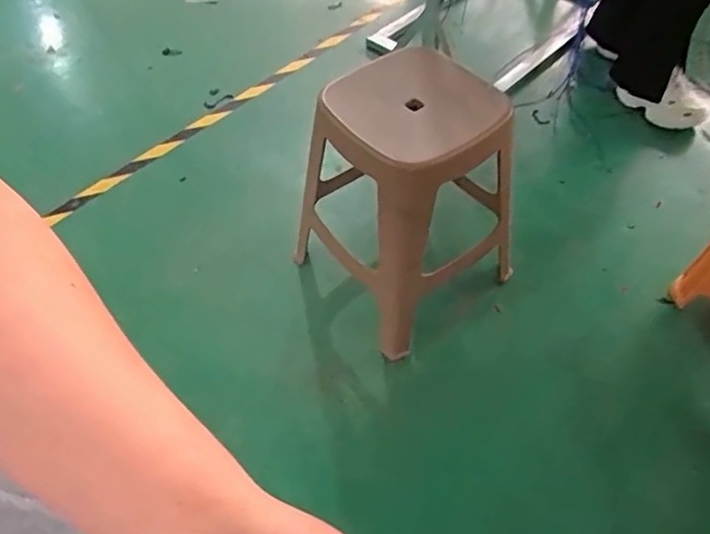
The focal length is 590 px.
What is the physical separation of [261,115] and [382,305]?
0.720 meters

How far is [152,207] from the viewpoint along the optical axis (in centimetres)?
151.8

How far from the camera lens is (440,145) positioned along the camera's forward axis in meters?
1.011

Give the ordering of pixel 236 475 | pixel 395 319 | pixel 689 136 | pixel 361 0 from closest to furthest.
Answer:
1. pixel 236 475
2. pixel 395 319
3. pixel 689 136
4. pixel 361 0

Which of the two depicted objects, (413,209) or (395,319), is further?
(395,319)

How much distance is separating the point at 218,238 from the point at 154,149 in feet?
1.168

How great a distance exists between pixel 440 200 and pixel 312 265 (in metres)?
0.326

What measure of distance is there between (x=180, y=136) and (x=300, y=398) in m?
0.805

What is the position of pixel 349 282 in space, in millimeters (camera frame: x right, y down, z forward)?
(-12, 31, 1199)

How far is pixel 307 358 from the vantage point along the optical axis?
125.8 centimetres

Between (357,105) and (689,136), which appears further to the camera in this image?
(689,136)

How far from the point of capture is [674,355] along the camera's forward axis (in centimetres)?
122.5

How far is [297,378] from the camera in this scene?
126.2cm

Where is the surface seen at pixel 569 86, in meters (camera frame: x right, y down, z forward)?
(0.607, -0.509, 1.653)

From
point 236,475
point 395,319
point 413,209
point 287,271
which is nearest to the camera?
point 236,475

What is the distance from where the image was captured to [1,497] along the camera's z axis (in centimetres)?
54.5

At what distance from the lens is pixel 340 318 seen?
122.1 centimetres

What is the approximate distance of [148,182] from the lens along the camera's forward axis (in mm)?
1540

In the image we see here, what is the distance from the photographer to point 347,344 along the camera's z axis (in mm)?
1206

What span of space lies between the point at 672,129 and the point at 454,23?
682 millimetres

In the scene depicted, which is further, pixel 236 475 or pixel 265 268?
pixel 265 268

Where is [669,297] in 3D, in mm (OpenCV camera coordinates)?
(666, 65, 1242)

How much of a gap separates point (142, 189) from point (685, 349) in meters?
1.337
